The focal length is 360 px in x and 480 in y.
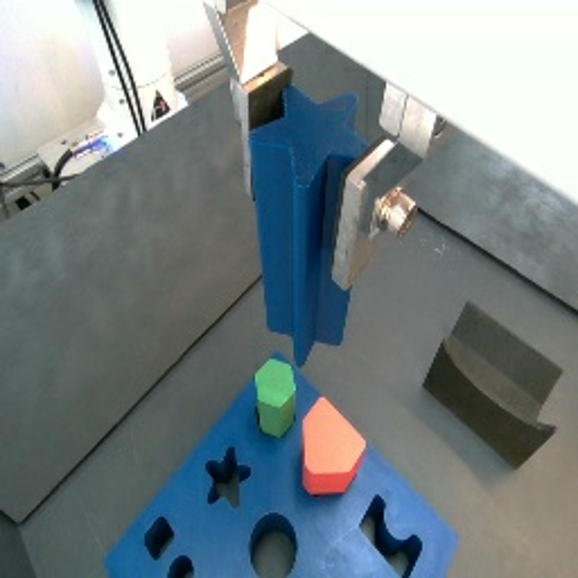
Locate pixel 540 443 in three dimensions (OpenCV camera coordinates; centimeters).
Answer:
(26.5, 11.7, 35.8)

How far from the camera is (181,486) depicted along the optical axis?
1.131ft

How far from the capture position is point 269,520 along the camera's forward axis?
0.342 meters

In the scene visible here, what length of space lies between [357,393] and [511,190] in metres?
0.349

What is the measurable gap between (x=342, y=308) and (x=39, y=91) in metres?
0.896

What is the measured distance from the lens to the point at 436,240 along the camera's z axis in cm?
58.2

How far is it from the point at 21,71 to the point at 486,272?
0.948m

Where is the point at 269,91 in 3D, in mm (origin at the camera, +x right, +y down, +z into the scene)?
(-5, -58, 137)

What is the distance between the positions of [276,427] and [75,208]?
0.293 meters

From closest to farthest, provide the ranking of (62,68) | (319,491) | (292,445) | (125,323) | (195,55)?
(319,491) → (292,445) → (125,323) → (62,68) → (195,55)

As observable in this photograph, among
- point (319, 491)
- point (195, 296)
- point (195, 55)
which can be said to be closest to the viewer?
point (319, 491)

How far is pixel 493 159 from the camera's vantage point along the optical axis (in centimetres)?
55.5

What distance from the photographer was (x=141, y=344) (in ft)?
1.446

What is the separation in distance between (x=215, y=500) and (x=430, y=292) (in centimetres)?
37.0

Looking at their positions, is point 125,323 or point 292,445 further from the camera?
point 125,323

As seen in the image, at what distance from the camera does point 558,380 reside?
0.452m

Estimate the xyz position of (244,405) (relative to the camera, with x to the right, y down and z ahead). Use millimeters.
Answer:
(-41, 93, 387)

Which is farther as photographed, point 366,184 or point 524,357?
point 524,357

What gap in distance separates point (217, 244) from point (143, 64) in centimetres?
24.7

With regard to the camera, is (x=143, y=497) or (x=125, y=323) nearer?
(x=143, y=497)

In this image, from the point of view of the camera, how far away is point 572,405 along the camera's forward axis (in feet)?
1.426

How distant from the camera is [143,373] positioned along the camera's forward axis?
442 millimetres

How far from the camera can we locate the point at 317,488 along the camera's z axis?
323mm
